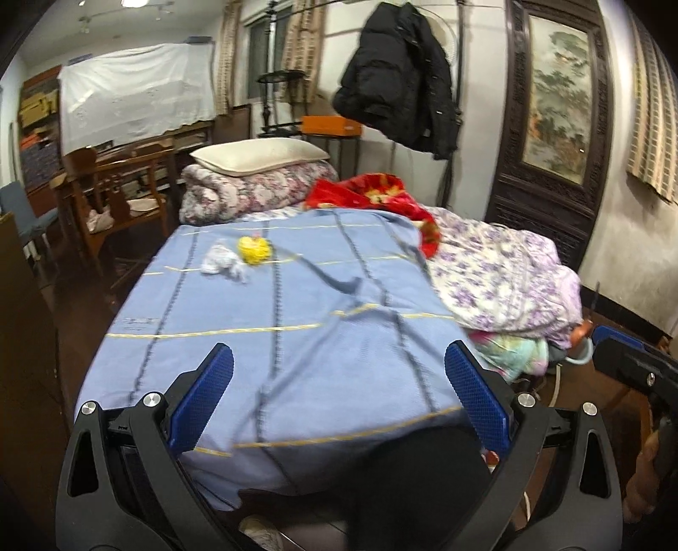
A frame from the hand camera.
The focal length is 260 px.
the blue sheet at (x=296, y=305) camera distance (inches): 13.4
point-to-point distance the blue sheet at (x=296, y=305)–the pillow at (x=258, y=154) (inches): 41.7
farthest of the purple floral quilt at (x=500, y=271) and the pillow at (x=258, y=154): pillow
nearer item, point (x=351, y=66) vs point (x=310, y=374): point (x=310, y=374)
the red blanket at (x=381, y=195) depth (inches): 43.1
